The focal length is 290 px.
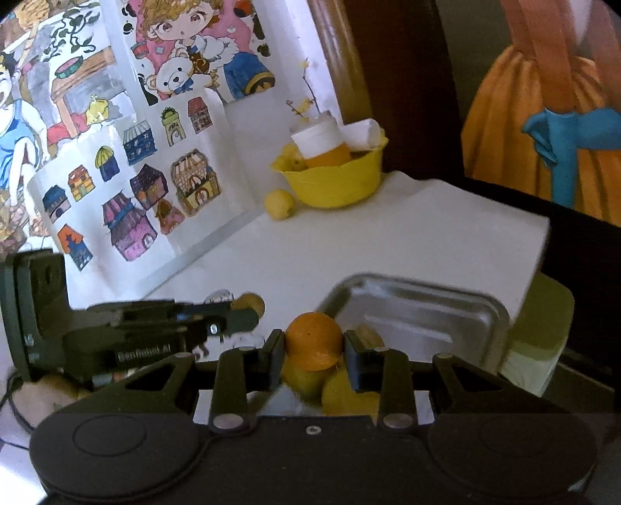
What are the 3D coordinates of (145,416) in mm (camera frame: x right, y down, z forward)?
(-39, 34, 51)

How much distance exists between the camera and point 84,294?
0.386 metres

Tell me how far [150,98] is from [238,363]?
1.592 ft

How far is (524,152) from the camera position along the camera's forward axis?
19.44 inches

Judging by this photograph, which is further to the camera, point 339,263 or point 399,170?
point 399,170

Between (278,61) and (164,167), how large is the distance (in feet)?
1.054

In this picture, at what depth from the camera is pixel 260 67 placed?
468 millimetres

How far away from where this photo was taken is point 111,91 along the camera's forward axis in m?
0.309

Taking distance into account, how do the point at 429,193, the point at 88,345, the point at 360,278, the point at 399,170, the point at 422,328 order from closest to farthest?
the point at 88,345 → the point at 422,328 → the point at 360,278 → the point at 429,193 → the point at 399,170

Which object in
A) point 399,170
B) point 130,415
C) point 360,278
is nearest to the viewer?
point 130,415

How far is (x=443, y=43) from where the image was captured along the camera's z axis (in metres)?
0.461

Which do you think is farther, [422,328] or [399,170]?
[399,170]

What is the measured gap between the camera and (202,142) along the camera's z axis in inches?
17.96

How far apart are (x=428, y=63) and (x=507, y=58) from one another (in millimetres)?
199

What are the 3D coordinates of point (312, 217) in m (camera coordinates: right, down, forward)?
(-0.004, -0.093, 0.526)

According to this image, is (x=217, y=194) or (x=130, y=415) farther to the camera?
(x=217, y=194)

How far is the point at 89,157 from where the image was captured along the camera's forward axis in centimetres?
32.4

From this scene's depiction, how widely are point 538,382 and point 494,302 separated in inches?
18.49

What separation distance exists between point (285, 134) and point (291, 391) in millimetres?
501

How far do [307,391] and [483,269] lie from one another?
259 mm

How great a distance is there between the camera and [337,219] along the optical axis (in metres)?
0.497

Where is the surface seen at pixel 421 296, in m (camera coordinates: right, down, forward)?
(0.117, 0.032, 0.302)

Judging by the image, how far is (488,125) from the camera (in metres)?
0.528
